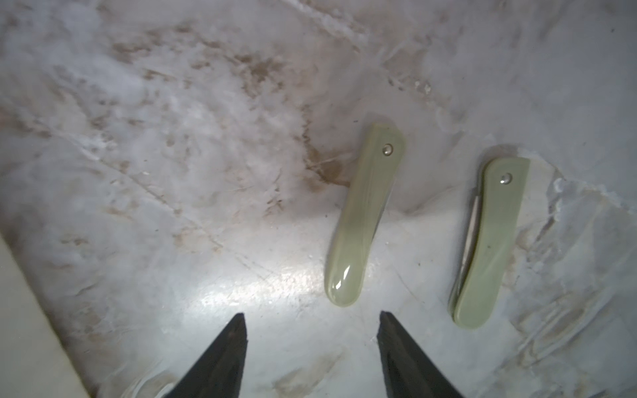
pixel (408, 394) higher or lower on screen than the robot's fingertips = lower
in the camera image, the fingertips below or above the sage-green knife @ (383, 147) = below
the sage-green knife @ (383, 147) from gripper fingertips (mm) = 85
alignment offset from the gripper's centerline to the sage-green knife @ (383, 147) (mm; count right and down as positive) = 35, -58
